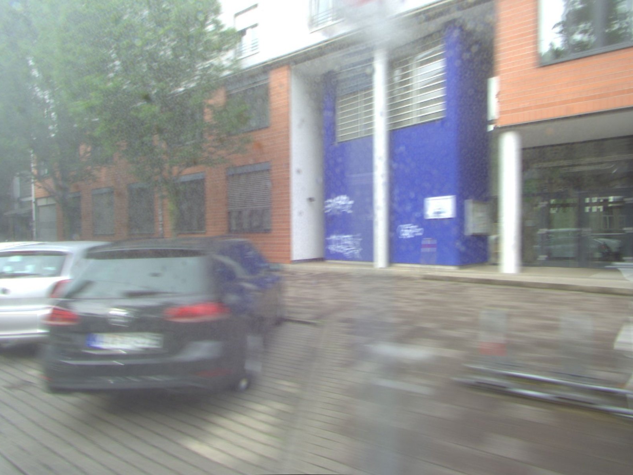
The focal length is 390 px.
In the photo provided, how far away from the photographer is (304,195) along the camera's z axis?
48.4ft

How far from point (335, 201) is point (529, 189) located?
6309 millimetres

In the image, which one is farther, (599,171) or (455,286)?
(599,171)

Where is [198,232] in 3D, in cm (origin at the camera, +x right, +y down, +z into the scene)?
(-518, -21, 1686)

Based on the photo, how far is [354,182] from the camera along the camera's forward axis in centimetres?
1367

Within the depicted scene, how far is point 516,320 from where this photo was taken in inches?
241

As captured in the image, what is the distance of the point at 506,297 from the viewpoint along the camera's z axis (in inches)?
309

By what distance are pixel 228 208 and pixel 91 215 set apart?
433 inches

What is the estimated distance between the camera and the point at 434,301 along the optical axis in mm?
7771

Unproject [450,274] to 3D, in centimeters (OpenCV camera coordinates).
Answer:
(357, 93, 1046)

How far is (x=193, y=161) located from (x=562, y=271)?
11128mm

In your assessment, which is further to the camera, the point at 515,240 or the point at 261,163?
the point at 261,163

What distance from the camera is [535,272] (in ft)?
34.4

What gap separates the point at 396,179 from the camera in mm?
12504

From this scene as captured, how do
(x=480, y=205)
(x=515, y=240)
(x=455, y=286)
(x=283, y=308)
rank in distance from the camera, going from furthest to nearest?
1. (x=480, y=205)
2. (x=515, y=240)
3. (x=455, y=286)
4. (x=283, y=308)

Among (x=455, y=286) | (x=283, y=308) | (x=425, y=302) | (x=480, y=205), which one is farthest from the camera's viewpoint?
(x=480, y=205)

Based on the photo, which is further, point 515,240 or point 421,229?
point 421,229

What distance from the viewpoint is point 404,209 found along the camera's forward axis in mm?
12324

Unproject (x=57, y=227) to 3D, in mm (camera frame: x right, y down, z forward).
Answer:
(-16745, -636, 24514)

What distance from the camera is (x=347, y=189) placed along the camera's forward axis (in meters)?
13.9

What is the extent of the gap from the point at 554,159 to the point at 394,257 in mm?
7201

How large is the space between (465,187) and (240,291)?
31.5ft

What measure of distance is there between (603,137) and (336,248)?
848 cm
